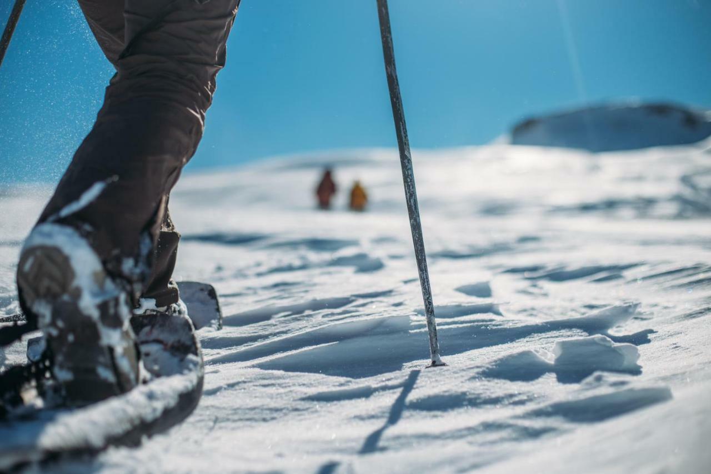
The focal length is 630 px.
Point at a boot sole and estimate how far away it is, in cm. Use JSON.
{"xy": [68, 328], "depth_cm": 81.0}
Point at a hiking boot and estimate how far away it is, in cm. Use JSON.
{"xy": [78, 314], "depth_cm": 80.2}
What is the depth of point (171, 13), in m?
1.043
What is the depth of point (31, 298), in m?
0.819
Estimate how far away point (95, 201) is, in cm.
83.9
